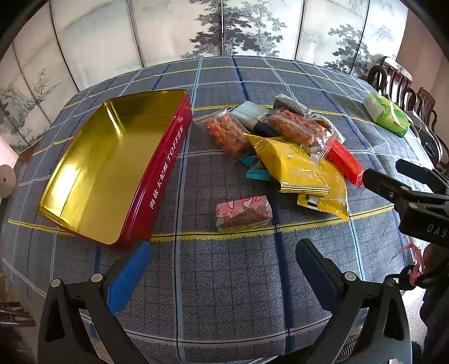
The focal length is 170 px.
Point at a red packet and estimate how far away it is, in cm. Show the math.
Pixel: (251, 212)
Opposite edges: (216, 219), (271, 209)
Size in the image = √((271 - 216)² + (219 - 209)²) = 56 px
True size ≈ 4.9 cm
Depth = focal length · true size / size in the image = 170 · 4.9 / 56 = 14.9 cm
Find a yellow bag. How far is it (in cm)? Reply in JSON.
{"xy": [334, 203], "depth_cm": 16.4}
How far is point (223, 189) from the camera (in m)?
0.195
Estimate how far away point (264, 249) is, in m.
0.159
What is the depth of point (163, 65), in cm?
42.7
